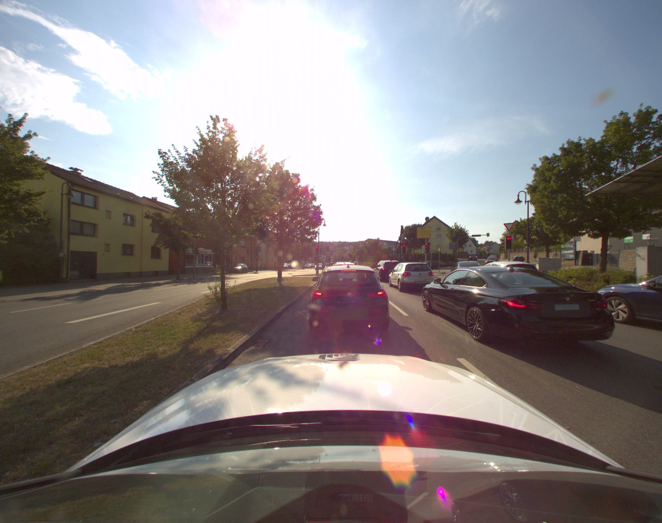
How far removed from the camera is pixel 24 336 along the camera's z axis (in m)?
5.29

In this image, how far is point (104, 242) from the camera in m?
20.4

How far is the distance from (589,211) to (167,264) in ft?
120

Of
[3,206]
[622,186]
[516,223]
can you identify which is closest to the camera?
[622,186]

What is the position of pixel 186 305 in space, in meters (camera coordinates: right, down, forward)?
(-4.94, 1.50, 8.22)

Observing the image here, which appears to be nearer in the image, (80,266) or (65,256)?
(65,256)

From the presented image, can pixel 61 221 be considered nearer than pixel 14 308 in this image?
No

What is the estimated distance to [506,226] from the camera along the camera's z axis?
72.4 ft

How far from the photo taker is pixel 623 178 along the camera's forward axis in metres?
9.26

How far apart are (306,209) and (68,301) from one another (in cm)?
1180

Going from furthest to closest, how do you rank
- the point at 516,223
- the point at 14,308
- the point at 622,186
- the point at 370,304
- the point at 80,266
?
the point at 516,223
the point at 80,266
the point at 622,186
the point at 14,308
the point at 370,304

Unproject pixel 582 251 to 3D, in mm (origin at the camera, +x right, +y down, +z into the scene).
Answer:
(35186, -1149, 35257)

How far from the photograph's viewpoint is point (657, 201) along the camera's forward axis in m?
11.4

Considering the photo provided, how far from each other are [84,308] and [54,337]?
443 centimetres

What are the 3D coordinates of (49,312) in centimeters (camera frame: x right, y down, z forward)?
(-933, 170, 807)

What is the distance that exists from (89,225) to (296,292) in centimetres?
2023

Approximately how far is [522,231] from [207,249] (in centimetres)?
3545

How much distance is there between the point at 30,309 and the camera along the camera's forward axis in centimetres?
853

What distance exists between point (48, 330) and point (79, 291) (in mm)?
11534

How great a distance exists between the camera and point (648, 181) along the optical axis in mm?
9399

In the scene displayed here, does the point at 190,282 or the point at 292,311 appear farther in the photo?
the point at 190,282

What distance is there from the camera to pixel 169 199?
6816 millimetres

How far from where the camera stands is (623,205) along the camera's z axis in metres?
11.8
